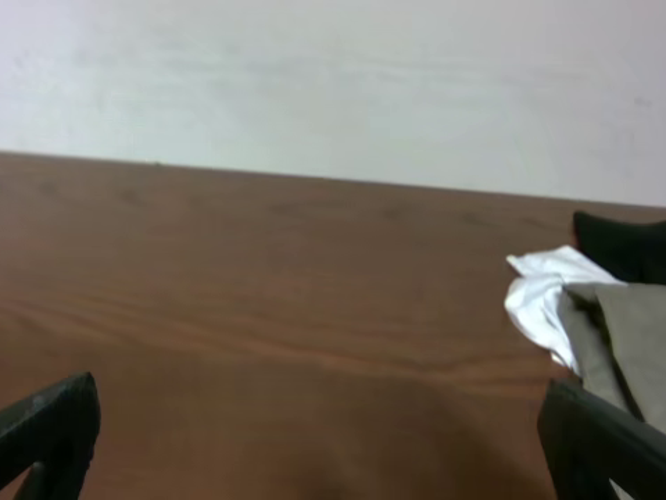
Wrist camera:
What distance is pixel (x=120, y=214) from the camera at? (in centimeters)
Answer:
51.3 cm
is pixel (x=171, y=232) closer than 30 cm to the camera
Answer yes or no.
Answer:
No
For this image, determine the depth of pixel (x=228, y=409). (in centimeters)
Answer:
29.6 cm
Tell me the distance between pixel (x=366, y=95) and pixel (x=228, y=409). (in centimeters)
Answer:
41.8 cm
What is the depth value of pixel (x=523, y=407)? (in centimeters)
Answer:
30.8 cm
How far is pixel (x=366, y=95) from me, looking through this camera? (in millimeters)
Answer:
564 mm
